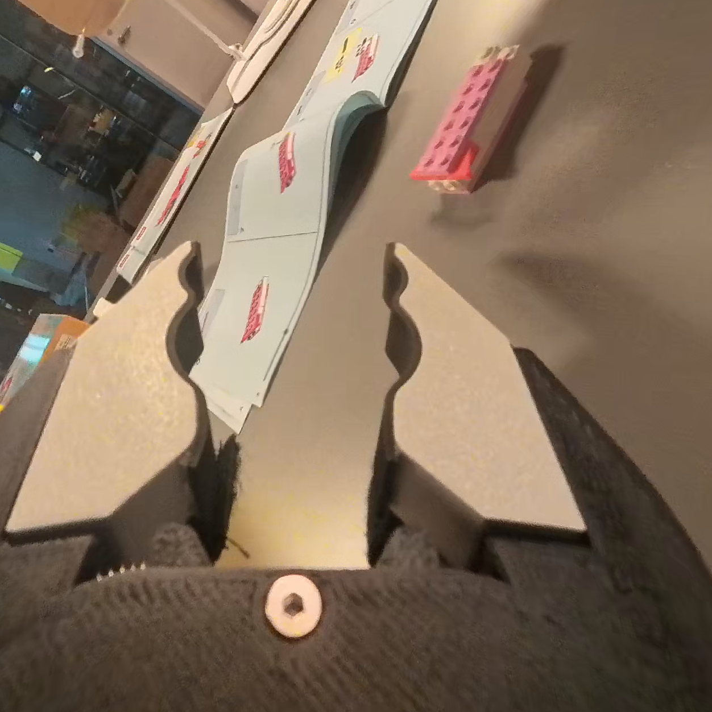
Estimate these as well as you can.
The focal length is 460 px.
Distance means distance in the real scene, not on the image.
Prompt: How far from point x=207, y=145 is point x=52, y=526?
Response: ~53.0 centimetres

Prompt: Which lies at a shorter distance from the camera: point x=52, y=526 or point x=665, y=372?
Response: point x=52, y=526

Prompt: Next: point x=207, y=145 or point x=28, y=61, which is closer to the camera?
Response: point x=207, y=145

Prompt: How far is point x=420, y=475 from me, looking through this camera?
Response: ~7.4 centimetres

